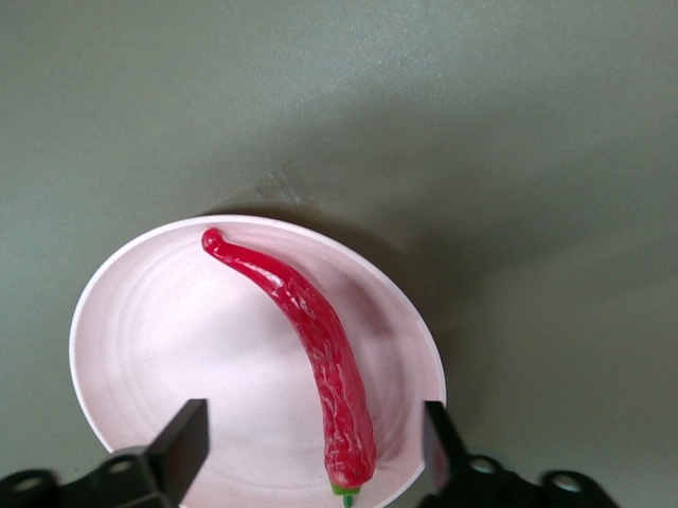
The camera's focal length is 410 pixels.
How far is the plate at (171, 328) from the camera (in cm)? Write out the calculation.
Actual size ≈ 19.0 cm
Edges: (70, 361), (440, 361)
Size in the image = 440 - 70 = 370 px
Depth = focal length * actual size / size in the image = 410 * 19.0 / 370 = 21.1 cm
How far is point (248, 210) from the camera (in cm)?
20.3
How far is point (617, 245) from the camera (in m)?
0.191
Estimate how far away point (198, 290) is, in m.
0.217
